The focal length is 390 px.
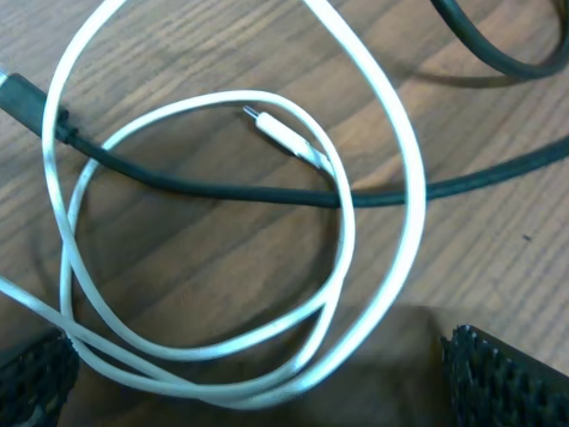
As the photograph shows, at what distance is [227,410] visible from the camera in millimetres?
97

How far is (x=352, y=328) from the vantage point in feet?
0.336

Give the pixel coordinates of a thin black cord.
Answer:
[210,188]

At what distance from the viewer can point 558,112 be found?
0.133 m

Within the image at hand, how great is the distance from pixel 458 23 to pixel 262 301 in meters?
0.090

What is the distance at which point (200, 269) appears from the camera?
0.113m

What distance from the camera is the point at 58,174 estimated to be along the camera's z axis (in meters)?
0.128

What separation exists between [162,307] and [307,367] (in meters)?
0.043

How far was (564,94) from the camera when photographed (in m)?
0.136

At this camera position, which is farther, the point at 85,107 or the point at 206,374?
the point at 85,107

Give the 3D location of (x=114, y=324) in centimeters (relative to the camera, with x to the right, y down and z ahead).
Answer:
(-4.6, 3.0, 10.3)

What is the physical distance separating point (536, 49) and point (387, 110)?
0.064m

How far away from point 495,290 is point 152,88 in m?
0.131

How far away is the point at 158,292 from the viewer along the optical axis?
0.110 meters

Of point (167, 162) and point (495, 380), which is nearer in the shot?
point (495, 380)

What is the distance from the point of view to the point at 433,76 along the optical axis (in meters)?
0.141

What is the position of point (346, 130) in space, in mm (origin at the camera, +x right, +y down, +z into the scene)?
(21, -28, 132)

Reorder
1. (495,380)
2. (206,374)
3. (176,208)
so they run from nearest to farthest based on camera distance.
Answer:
(495,380) → (206,374) → (176,208)
